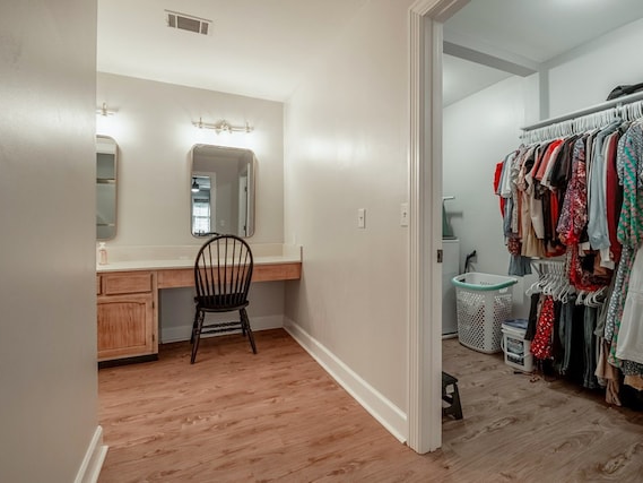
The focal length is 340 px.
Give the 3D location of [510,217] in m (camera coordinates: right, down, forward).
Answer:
(1.33, -0.17, 2.31)

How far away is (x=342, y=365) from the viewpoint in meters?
2.19

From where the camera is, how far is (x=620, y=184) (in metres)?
1.68

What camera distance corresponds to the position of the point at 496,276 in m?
2.91

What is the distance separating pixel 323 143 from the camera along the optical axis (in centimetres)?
252

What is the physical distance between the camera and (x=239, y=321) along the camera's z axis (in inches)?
128

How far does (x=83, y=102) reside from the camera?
134 centimetres

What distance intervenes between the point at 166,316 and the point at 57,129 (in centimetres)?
235

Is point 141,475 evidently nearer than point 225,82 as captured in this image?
Yes

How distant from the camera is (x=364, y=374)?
6.39 feet

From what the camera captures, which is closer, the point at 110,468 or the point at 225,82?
the point at 110,468

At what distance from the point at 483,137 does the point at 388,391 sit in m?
2.52

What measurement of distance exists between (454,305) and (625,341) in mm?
1557

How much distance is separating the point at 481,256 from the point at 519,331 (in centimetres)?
94

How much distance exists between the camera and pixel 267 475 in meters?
1.38

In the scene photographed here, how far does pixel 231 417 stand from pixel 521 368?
6.43 ft

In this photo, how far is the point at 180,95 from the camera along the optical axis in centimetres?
315

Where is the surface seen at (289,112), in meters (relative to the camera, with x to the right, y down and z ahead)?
(-0.31, -1.27, 3.33)

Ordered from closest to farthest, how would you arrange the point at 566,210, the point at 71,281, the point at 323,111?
1. the point at 71,281
2. the point at 566,210
3. the point at 323,111

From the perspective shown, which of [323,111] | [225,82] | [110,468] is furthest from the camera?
[225,82]

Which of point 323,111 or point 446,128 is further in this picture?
point 446,128

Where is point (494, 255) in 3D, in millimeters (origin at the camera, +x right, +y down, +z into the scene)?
(1587, 124, 3013)

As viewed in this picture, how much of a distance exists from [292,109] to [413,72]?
78.2 inches
